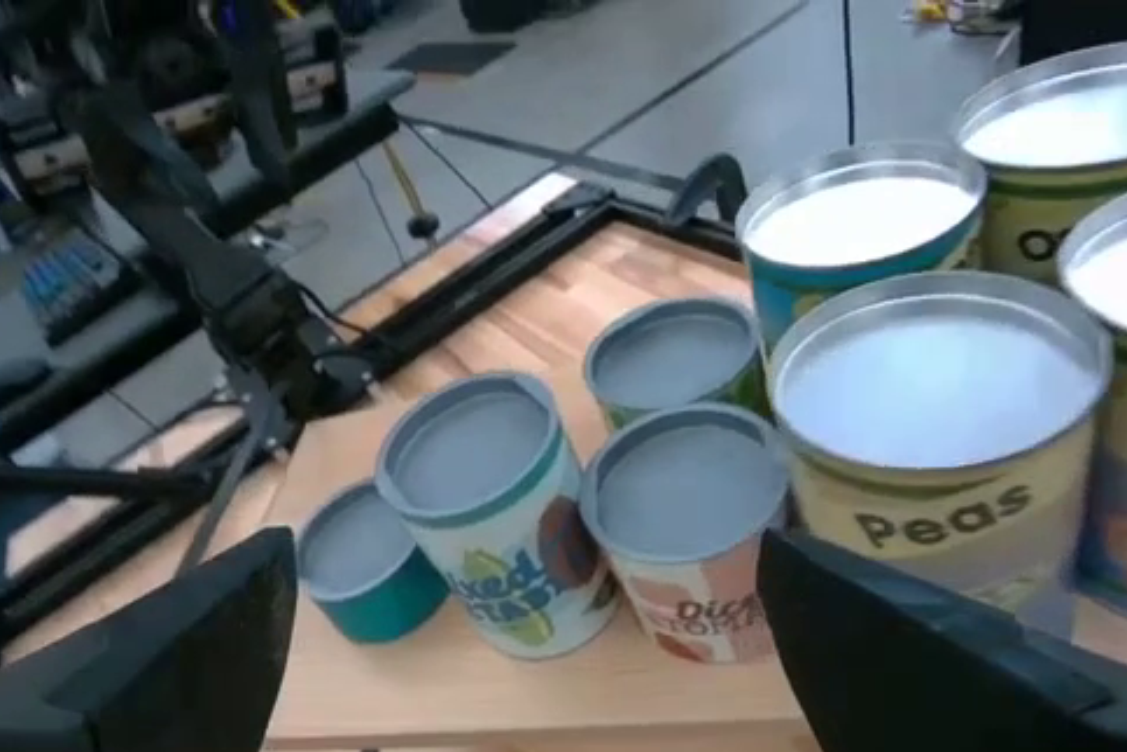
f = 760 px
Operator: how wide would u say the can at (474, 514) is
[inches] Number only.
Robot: 2.1
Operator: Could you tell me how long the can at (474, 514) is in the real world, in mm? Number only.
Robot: 103
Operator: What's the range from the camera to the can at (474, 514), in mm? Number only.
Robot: 230
